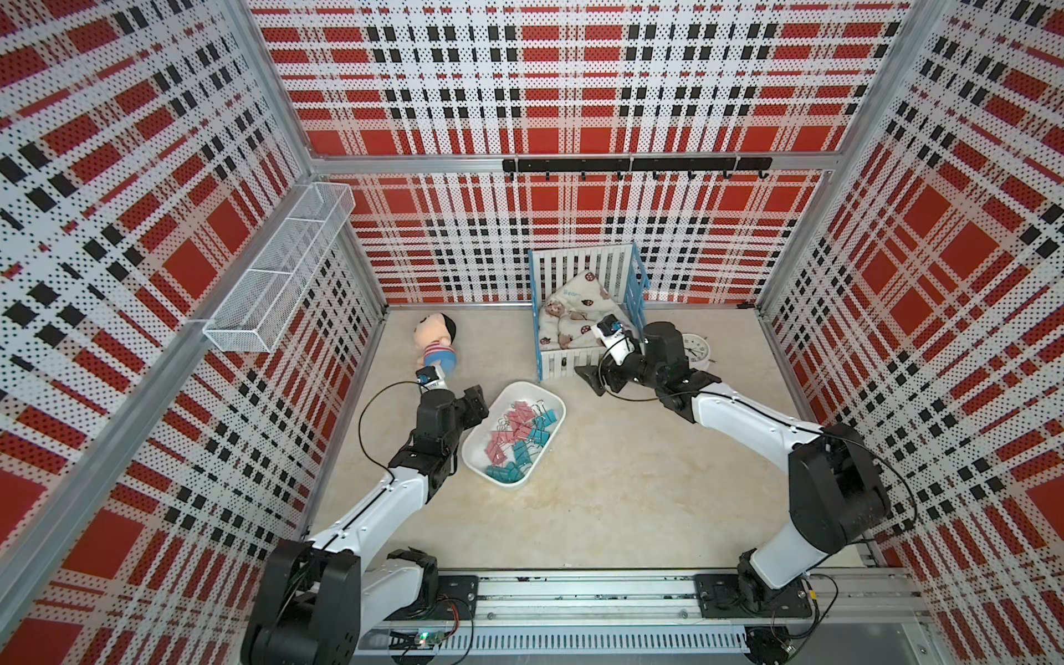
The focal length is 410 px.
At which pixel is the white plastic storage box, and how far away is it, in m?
(508, 447), 0.935 m
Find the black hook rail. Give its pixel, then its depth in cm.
(725, 165), 90.4 cm
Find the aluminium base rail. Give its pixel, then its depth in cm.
(483, 614), 73.4 cm
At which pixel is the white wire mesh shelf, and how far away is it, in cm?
(251, 318), 69.4 cm
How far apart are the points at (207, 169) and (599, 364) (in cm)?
73.9
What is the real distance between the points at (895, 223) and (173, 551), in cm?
136.4
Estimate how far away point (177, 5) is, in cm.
61.5
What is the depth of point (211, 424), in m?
0.669
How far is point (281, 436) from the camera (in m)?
0.839
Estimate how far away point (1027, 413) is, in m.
0.581
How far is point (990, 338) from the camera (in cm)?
62.7
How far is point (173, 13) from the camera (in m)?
0.609
